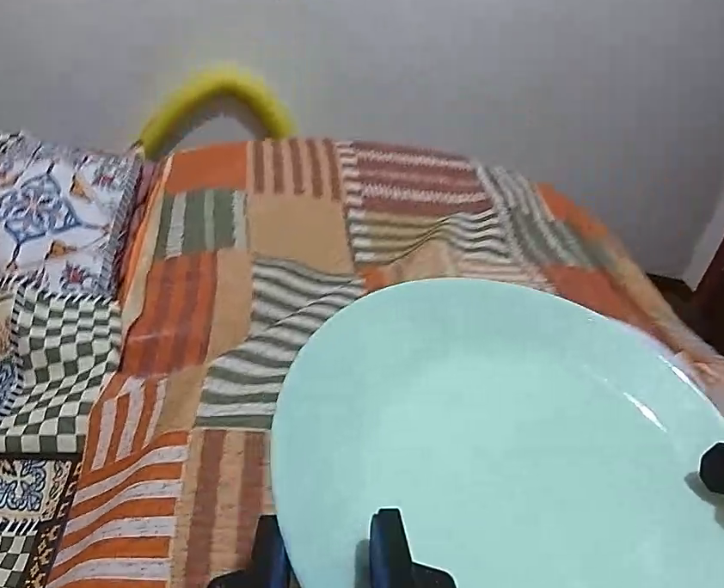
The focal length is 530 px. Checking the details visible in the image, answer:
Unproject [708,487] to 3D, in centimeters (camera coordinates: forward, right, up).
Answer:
(15.6, 13.0, -6.5)

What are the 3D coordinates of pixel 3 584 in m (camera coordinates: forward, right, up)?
(0.250, -0.240, -0.181)

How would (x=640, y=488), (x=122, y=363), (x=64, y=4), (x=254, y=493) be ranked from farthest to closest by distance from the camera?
(x=64, y=4), (x=122, y=363), (x=254, y=493), (x=640, y=488)

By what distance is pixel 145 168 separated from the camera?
0.637 metres

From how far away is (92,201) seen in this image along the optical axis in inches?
21.04

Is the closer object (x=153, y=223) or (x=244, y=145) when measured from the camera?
(x=153, y=223)

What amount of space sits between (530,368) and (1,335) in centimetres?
43.9

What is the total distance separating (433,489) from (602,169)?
191.6cm

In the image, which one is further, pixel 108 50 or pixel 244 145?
pixel 108 50

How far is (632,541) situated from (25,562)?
35.2 centimetres

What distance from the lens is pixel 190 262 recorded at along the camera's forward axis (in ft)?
1.652

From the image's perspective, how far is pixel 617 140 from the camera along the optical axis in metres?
1.707

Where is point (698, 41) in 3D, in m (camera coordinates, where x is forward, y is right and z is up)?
(1.516, 1.237, 1.007)

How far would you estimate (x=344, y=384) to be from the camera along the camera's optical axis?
14.5 centimetres

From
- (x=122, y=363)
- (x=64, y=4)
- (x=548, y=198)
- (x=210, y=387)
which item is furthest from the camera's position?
(x=64, y=4)

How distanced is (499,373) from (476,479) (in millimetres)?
41

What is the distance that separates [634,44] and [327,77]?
105.0 cm

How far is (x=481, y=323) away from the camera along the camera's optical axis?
0.586ft

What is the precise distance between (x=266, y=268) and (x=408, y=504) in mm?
415

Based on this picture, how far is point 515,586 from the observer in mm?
120

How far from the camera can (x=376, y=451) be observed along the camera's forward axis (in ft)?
0.448

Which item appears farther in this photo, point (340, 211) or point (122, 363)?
point (340, 211)

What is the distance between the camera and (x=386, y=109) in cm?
144.7
